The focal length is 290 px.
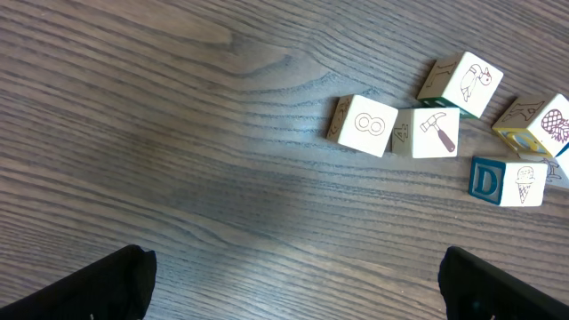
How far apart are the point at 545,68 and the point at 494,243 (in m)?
0.136

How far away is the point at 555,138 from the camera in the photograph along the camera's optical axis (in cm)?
18.3

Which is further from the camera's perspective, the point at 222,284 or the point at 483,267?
the point at 222,284

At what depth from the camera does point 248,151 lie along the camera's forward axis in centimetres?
19.3

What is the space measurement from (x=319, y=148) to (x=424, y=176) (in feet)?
0.268

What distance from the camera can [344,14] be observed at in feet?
0.613

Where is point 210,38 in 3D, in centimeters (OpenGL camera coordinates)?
(-4.7, 7.6, -18.0)

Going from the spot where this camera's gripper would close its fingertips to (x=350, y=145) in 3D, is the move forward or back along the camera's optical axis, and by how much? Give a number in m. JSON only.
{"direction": "forward", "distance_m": 0.074}

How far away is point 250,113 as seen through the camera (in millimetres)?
189

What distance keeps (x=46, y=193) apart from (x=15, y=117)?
0.049m

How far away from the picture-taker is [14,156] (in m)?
0.177

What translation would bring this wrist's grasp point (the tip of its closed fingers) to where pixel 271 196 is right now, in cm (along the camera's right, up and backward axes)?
(-0.9, 0.9, -10.4)

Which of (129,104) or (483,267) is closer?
(483,267)

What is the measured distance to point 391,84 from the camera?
0.646 ft

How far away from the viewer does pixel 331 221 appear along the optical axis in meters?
0.207

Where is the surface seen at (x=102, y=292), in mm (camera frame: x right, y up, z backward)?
(-46, -34, -73)

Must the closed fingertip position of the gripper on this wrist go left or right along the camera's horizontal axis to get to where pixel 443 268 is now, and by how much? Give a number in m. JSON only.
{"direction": "right", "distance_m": 0.052}

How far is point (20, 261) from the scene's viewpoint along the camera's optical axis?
18.6 centimetres

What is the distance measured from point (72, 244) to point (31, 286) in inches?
1.55

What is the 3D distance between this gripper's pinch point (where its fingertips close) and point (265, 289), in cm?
12.8

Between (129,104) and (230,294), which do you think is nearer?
(129,104)

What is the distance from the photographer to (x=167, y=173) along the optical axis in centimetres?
18.9

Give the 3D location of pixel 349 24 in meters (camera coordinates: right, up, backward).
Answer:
(0.042, 0.089, -0.188)

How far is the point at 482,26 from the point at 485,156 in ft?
0.302

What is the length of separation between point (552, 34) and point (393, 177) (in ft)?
0.501
